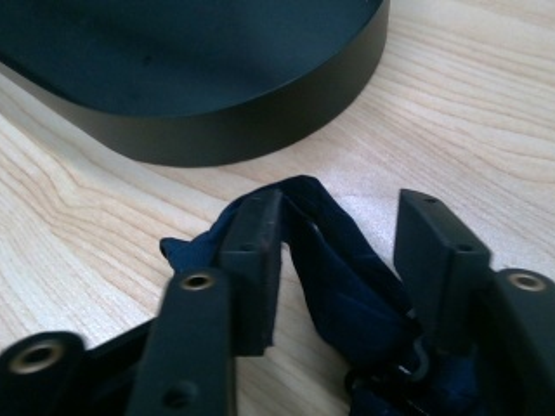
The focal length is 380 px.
Question: What depth would a depth sensor at the camera report for pixel (489, 377), in m? Reply in plain English.
Answer: Pixel (489, 377) is at a depth of 0.059 metres.

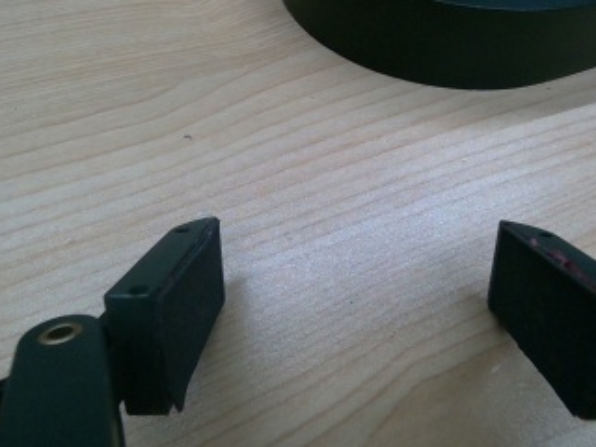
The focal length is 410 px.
Question: What depth would a depth sensor at the camera report for pixel (107, 200), in m? Reply in plain English.
Answer: Pixel (107, 200) is at a depth of 0.126 metres.

